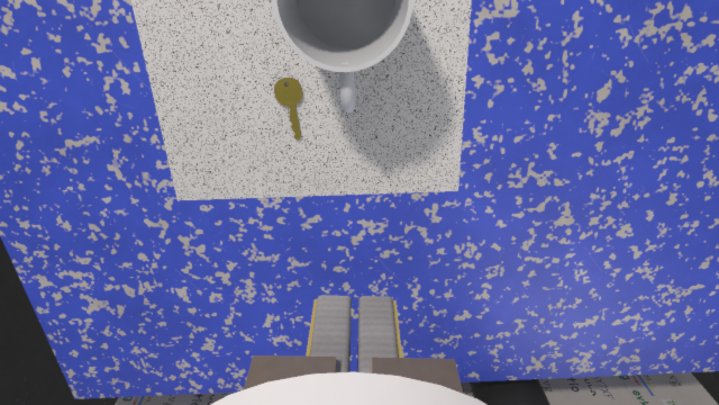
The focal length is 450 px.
Q: Tell me by how much the spot at (492, 341) is farther from the camera than the mug near (343, 34). I need it in mm. Return JSON.
A: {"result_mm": 152}
Q: What's the z-distance of the spot at (380, 24) from the camera? I need it in mm. Return JSON.
A: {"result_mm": 368}
Q: How far into the scene is the key near (290, 100), counting from the camera? I need it in mm. Return JSON.
A: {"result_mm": 395}
Q: Find the depth of the spot at (73, 62). I need it in mm. Return JSON.
A: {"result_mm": 383}
Q: Can you tell how far the spot at (580, 82) is from the camera? I need it in mm. Return JSON.
A: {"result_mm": 395}
